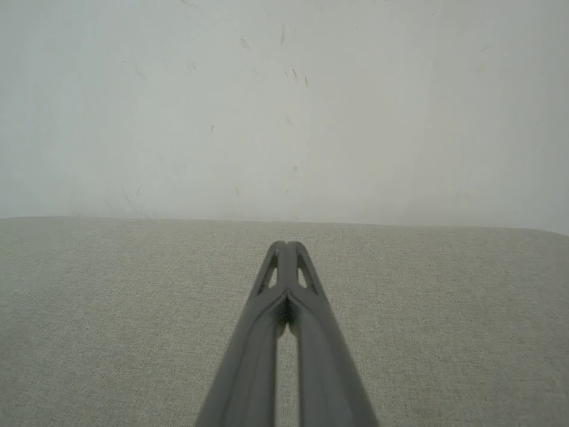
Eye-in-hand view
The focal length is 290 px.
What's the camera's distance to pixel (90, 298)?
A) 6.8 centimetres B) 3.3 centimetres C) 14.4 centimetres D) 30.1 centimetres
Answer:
D
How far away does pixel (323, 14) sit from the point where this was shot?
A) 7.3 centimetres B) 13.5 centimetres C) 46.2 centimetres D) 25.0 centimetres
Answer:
C
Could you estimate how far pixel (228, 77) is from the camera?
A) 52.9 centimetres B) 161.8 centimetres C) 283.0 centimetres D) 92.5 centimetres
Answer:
A
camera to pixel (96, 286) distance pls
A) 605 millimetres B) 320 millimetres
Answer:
B
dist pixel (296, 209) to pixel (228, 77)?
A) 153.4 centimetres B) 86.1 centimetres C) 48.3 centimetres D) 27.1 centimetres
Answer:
D
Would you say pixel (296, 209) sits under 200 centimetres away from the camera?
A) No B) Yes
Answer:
B
